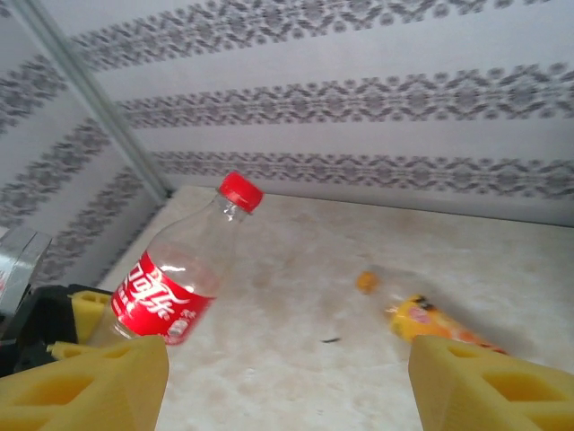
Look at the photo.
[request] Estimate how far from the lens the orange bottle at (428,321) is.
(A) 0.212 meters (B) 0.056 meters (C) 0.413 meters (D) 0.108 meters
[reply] C
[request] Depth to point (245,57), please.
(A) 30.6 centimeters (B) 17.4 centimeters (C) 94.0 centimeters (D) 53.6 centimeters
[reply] D
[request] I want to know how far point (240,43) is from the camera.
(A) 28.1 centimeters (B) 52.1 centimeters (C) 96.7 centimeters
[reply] B
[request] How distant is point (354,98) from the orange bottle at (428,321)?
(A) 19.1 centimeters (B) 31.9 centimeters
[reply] B
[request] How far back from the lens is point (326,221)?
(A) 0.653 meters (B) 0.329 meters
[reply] A
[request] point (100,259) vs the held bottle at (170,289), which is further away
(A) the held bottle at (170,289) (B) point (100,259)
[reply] B
